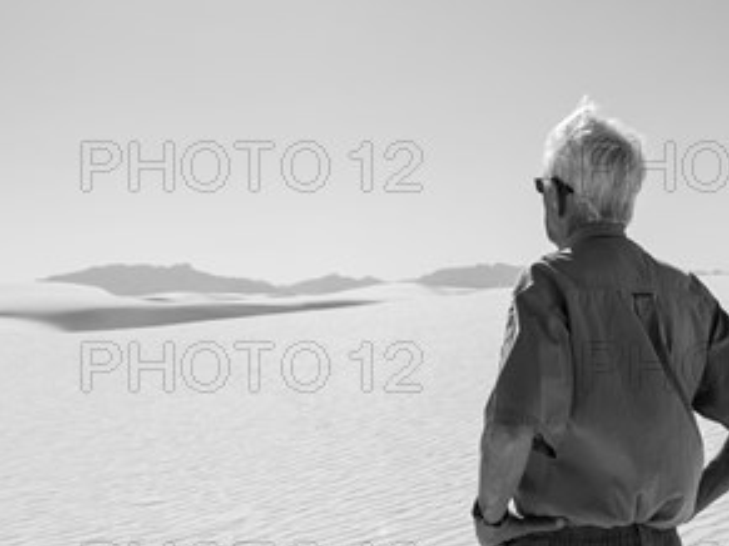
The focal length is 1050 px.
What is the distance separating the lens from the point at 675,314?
2333 mm

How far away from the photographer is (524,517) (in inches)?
89.5

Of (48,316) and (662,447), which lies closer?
(662,447)

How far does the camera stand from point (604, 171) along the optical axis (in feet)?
7.64

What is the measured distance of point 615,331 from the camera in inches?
87.9

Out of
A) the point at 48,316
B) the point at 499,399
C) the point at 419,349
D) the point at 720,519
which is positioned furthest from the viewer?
the point at 48,316

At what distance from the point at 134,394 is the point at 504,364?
20.5 metres

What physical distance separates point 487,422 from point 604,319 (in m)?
0.33

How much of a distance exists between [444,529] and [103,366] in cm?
1757

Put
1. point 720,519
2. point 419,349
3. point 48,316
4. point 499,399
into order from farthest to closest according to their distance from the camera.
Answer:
1. point 48,316
2. point 419,349
3. point 720,519
4. point 499,399

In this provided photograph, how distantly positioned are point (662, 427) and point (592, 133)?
647mm

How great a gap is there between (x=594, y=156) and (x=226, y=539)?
8.54m

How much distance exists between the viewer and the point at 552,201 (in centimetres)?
240

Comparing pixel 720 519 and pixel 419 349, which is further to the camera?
pixel 419 349

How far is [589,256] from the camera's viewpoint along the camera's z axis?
2.27m

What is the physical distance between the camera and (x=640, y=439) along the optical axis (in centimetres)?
223

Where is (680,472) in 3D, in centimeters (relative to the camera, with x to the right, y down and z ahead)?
(67, 42, 228)

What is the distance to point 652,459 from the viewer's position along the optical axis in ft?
7.35

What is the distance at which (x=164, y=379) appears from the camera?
24362mm

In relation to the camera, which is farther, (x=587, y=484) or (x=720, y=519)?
(x=720, y=519)

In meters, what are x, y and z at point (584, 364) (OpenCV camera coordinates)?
(0.45, 0.19, 2.20)

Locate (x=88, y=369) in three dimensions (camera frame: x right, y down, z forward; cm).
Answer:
(-675, 236, 2566)

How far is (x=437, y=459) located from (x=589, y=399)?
11.3 meters
